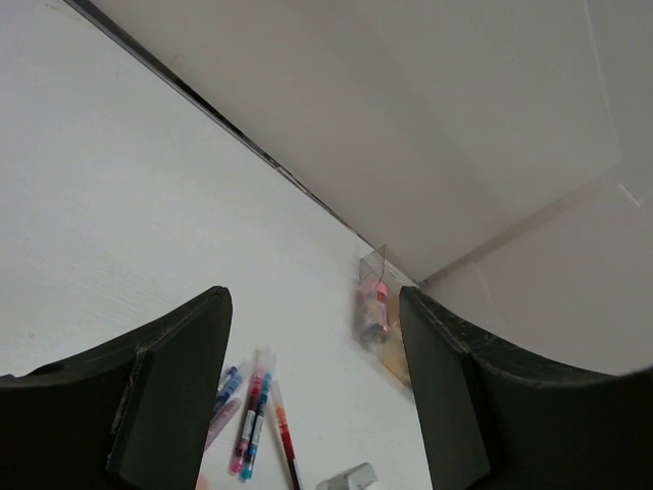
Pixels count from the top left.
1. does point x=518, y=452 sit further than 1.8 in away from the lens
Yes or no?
Yes.
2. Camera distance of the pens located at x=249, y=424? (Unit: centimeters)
Roughly 40 cm.
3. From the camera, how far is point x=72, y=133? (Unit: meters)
0.42 m.
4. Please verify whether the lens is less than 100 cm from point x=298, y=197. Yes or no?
Yes.
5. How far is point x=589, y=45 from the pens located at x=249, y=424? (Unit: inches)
Just about 31 in.
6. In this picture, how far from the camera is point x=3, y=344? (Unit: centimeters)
The depth is 28 cm.
